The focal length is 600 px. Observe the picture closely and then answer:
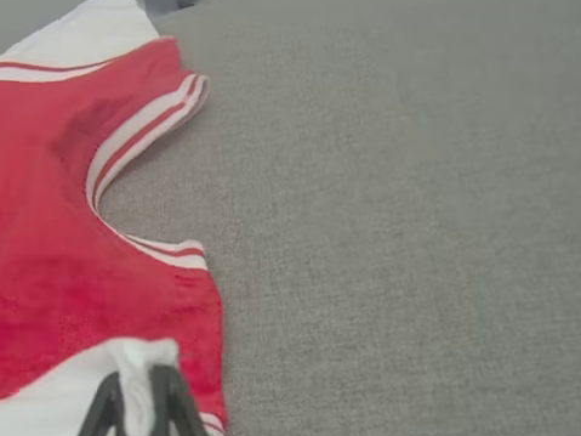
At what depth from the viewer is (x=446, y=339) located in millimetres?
211

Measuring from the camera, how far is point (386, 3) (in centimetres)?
38.1

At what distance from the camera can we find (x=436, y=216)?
250mm

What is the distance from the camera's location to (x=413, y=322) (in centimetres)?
21.6

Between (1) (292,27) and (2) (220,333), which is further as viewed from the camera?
(1) (292,27)

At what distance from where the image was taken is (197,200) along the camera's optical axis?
26.7 centimetres

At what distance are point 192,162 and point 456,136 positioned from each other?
112mm

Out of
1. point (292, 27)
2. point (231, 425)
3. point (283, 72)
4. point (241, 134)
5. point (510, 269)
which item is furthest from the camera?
point (292, 27)

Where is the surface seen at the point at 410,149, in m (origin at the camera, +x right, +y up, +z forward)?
(0.047, 0.027, 0.279)

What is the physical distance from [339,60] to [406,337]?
17.4 centimetres

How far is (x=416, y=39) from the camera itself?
346 mm

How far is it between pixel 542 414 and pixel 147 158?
0.641 feet

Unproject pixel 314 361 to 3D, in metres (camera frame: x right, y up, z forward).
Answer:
(0.008, -0.048, 0.205)

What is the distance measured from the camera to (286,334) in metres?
0.213

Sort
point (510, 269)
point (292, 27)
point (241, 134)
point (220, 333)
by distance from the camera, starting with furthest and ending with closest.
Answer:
point (292, 27) > point (241, 134) > point (510, 269) > point (220, 333)

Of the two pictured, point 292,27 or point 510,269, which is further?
point 292,27

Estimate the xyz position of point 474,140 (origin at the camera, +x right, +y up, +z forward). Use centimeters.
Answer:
(7.2, 3.0, 28.1)

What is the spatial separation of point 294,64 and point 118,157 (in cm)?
10.9

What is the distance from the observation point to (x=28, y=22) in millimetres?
677

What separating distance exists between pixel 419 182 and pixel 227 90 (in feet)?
0.388

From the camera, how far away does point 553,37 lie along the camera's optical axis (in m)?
0.335

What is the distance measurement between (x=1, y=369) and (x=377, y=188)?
0.537 ft

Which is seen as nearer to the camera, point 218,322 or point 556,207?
point 218,322
